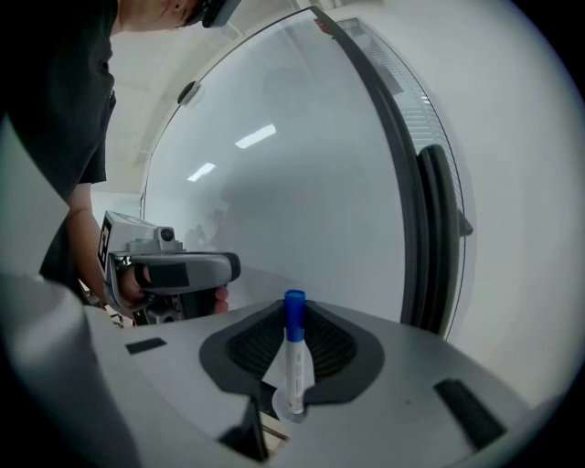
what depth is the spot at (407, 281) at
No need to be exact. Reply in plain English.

The estimated depth of the spot at (407, 281) from the camera is 9 centimetres.

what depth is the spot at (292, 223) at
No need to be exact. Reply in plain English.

The estimated depth of the spot at (292, 223) from the camera is 15 centimetres.

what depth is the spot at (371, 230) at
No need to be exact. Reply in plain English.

The estimated depth of the spot at (371, 230) from the camera is 11 centimetres.

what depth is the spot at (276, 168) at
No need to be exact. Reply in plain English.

The estimated depth of the spot at (276, 168) from the camera is 15 centimetres.

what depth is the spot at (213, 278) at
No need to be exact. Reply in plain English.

The estimated depth of the spot at (213, 278) from the camera is 10 centimetres.

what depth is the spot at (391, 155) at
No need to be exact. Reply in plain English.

The estimated depth of the spot at (391, 155) from the camera is 10 centimetres.

